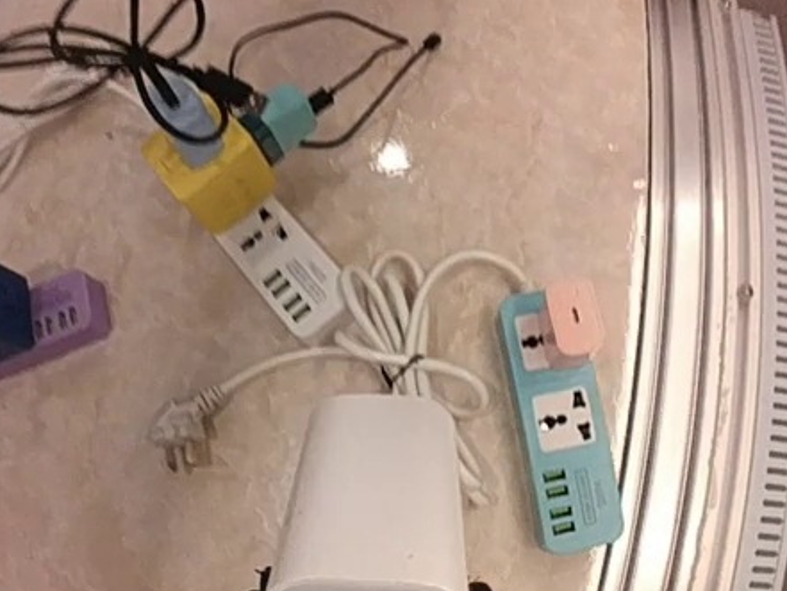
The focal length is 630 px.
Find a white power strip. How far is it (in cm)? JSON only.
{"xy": [282, 268], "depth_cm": 40.6}
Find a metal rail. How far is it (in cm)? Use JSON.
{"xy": [693, 318], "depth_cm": 38.3}
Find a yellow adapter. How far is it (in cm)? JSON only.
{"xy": [211, 179], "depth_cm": 37.1}
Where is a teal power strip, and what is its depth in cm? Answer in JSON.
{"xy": [563, 416], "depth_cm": 35.0}
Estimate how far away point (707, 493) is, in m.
0.345
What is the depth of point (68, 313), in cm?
42.1
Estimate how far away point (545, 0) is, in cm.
48.4
